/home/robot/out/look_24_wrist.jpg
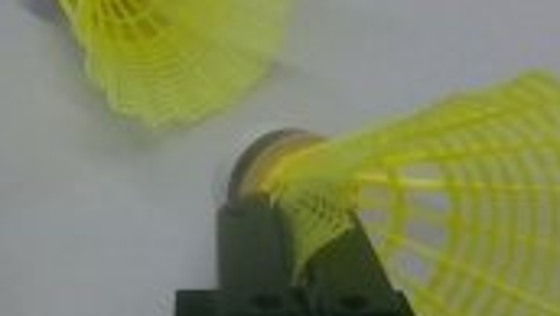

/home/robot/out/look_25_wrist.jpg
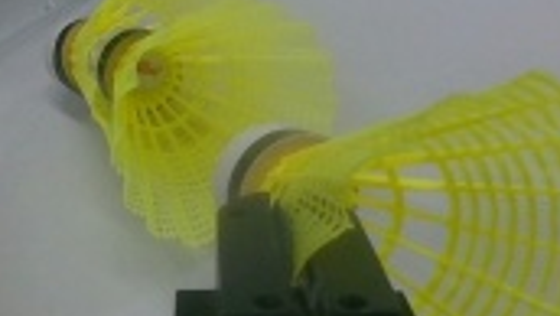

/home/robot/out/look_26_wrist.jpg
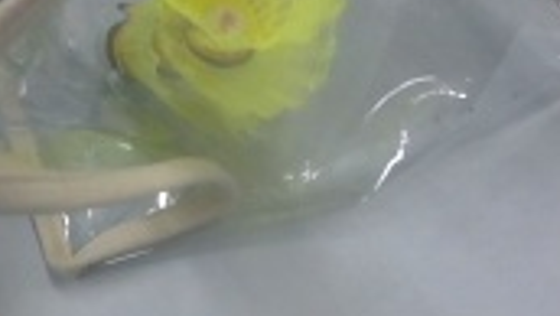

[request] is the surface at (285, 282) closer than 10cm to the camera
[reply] No
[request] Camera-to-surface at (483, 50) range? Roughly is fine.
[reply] It's roughly 31cm from the lens.
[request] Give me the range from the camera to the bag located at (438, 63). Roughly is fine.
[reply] I'd estimate 30cm.
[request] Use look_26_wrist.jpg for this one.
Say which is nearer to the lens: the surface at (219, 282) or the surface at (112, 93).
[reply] It's the surface at (219, 282).
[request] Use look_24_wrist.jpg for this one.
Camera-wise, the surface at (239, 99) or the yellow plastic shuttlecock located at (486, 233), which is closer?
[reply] The yellow plastic shuttlecock located at (486, 233), I think.
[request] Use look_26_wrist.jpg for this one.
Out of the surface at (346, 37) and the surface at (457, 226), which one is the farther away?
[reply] The more distant is the surface at (346, 37).
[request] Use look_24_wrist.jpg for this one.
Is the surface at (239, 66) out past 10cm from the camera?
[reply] Yes
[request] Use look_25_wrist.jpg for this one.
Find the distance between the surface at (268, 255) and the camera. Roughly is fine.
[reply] Estimated at 9cm.
